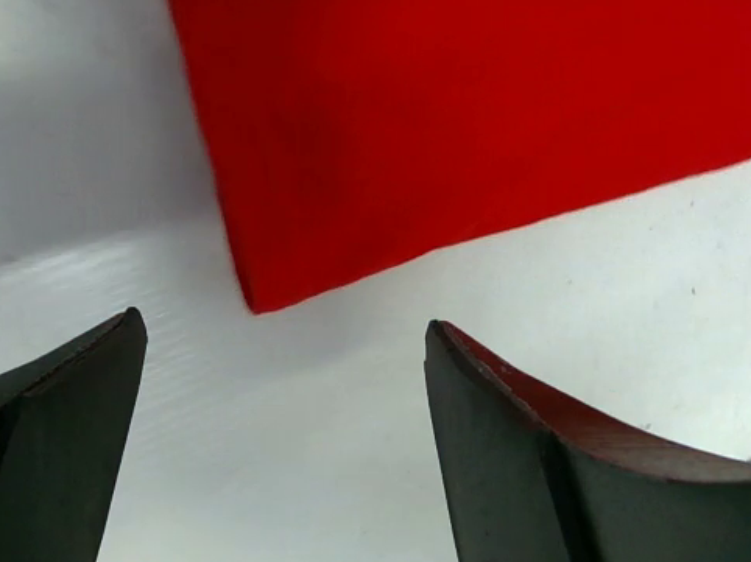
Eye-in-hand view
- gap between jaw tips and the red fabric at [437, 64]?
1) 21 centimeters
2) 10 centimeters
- 2
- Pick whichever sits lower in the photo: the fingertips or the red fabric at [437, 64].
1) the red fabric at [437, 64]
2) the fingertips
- 2
